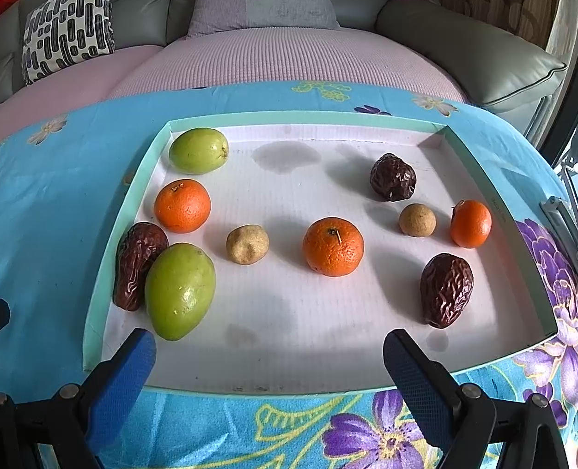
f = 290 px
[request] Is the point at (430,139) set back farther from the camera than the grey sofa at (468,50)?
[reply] Nope
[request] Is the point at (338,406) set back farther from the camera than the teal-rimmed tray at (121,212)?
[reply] Nope
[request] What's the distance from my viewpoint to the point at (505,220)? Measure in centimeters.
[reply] Approx. 18.8 centimeters
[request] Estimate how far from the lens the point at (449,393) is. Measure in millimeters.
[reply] Approx. 62 millimeters
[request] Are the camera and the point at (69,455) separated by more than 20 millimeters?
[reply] Yep
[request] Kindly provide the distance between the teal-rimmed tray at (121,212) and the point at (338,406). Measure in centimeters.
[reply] Approx. 18.4 centimeters
